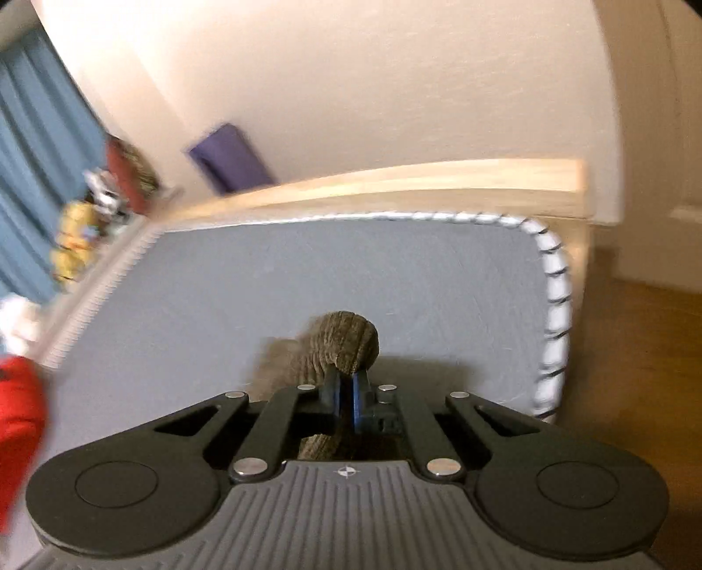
The surface at (x=364, y=89) is less than 33 cm from camera, true?
=> nope
The surface at (x=116, y=190) is less than 200 cm from camera, true?
=> yep
The surface at (x=334, y=262) is less than 30 cm from camera, true?
=> nope
The surface at (x=565, y=76) is less than 23 cm from camera, true?
=> nope
